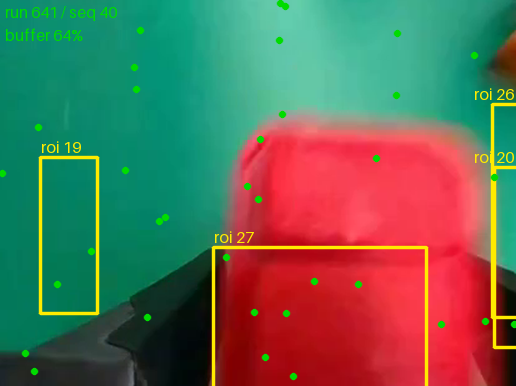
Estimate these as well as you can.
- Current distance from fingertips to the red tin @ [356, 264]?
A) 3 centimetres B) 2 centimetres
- A
